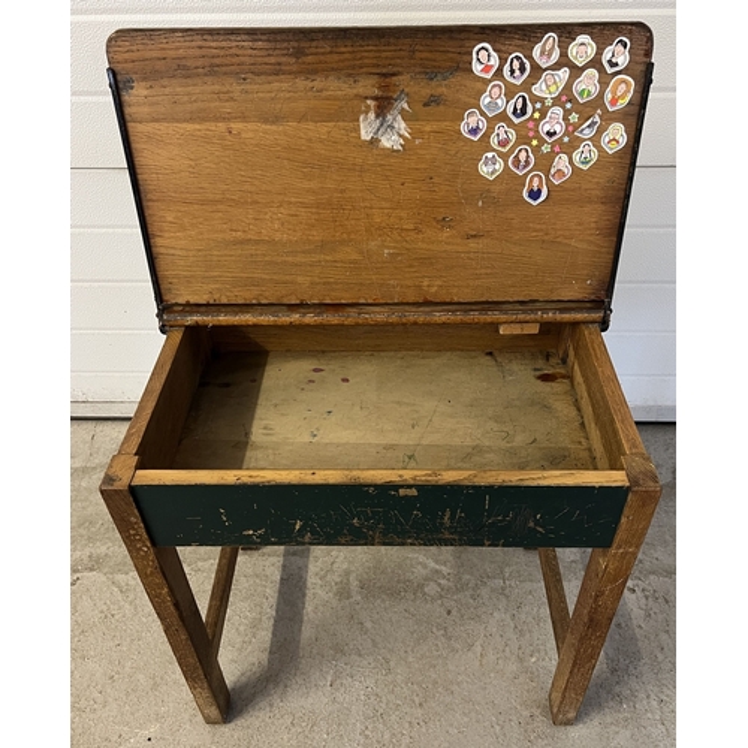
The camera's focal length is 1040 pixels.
* **the cluster of stickers seen at (548, 109) est. width (meters):** 0.2
* **larger_object the hinged desk lid seen at (382, 159) vs the wooden desk seen at (383, 305):** wooden desk
* **the wooden desk seen at (383, 305)–the wooden desk leg seen at (166, 593) distance (meters):** 0.5
* **the wooden desk seen at (383, 305) breadth (meters):** 0.6
